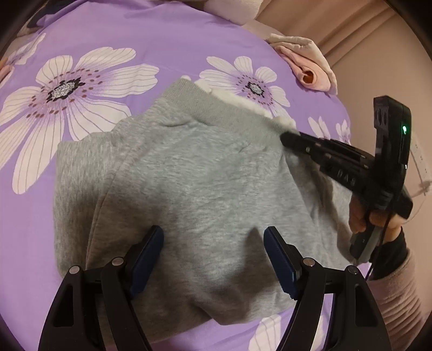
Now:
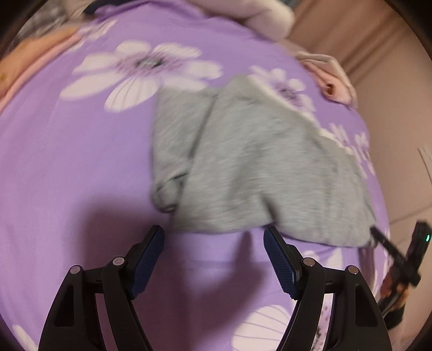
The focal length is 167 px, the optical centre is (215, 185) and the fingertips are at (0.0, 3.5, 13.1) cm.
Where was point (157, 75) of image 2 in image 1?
[66, 110]
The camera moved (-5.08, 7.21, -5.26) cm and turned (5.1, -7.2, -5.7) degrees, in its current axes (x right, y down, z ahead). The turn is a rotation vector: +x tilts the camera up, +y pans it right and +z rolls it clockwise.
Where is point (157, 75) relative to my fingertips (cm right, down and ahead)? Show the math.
In image 1: (66, 110)
Lens distortion: too large to triangulate
Depth ≈ 18.3 cm
Right of the camera ≈ -8.0 cm
Down from the camera ≈ -15.2 cm
Offset = (right, down, depth) - fingertips = (-8.0, -15.2, 18.3) - (0.0, 3.5, 13.1) = (-8.0, -18.7, 5.2) cm
Would closing now pinch that exact spot? no
